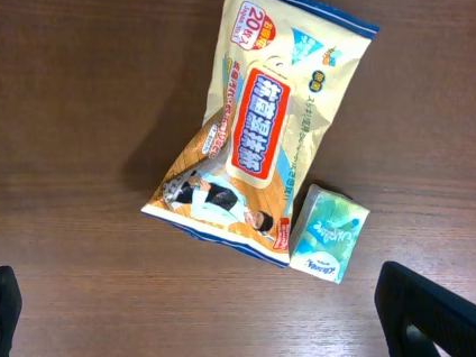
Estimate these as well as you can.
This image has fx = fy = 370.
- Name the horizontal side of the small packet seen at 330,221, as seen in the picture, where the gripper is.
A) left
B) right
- A) left
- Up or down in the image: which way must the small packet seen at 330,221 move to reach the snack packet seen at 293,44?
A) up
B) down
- A) up
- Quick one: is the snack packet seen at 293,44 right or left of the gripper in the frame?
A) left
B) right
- B) right
